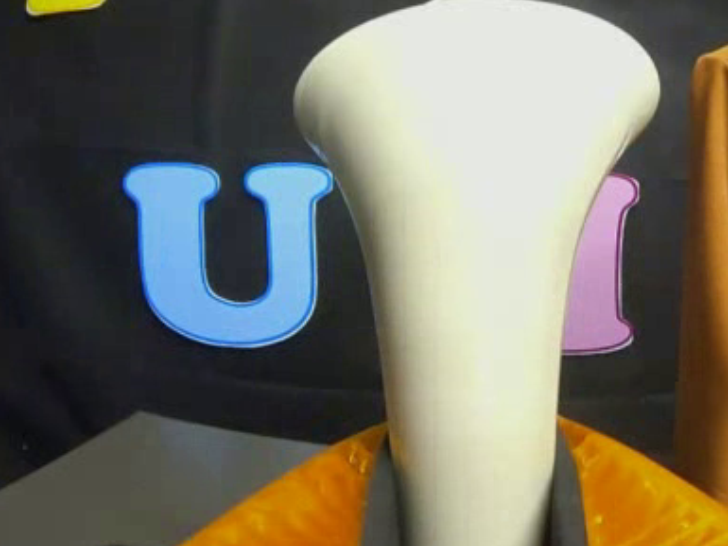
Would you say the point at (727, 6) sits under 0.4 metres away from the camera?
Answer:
no
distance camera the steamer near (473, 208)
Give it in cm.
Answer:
11.6 centimetres
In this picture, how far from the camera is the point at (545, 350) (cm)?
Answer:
11.7 centimetres
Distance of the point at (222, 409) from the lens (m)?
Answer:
1.004 metres
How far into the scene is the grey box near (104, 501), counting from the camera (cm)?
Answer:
46.6 centimetres
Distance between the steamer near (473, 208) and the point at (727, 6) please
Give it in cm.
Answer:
95.4 centimetres
